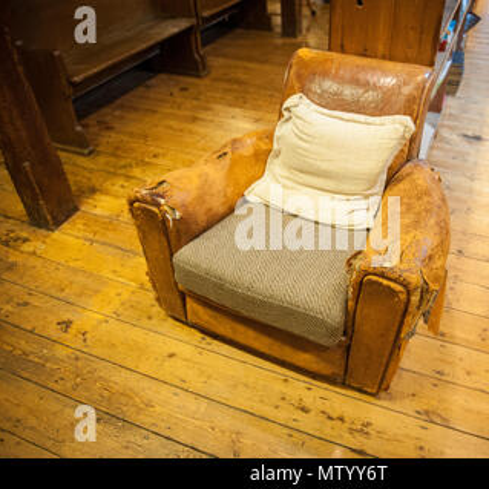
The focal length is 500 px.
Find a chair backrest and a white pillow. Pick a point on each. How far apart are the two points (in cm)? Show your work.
Chair backrest: at (364, 89), depth: about 166.3 cm
White pillow: at (330, 163), depth: about 161.6 cm
Offset across the image: about 27.5 cm
Depth offset = 166.3 - 161.6 = 4.7 cm
Total distance = sqrt(offset across the image^2 + depth offset^2) = sqrt(27.5^2 + 4.7^2) = 27.9 cm
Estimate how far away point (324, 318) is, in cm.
139.0
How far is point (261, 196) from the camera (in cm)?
171.5
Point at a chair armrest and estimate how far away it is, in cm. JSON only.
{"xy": [396, 276], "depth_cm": 126.9}
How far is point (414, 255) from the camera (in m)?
1.31
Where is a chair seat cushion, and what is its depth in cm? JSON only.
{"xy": [273, 272], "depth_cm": 146.5}
